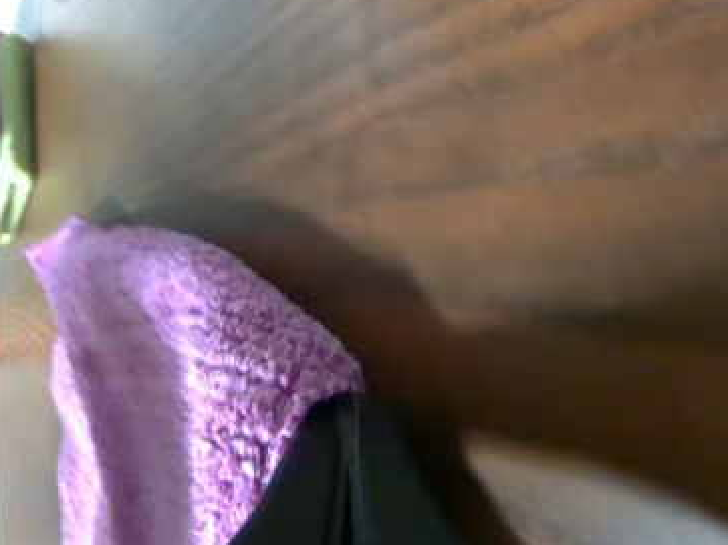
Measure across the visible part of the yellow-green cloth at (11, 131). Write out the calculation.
Physical span ≈ 17.3 cm
Endpoints: (1, 242), (21, 39)
Span in the image = √((21 - 1)² + (242 - 39)²) = 204 px
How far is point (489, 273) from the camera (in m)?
0.081
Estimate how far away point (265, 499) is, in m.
0.063
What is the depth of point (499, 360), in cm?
7.9
